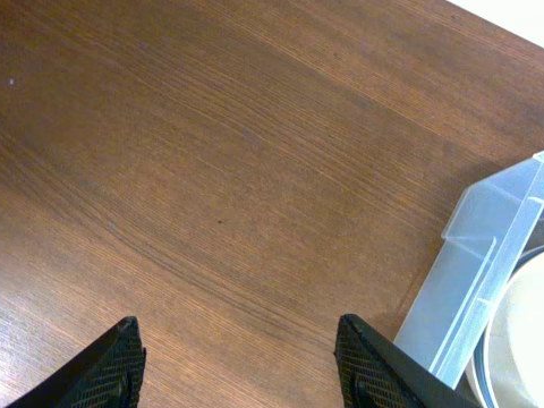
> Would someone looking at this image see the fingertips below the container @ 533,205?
Yes.
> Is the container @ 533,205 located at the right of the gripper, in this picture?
Yes
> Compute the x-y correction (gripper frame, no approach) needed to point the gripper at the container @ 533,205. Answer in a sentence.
Aligning the claw with the container @ 533,205 in the end effector's frame takes 0.203 meters to the right and 0.040 meters down.
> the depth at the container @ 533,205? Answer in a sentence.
The container @ 533,205 has a depth from the camera of 0.254 meters.
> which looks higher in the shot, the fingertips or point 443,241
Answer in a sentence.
In the shot, point 443,241 appears higher than the fingertips.
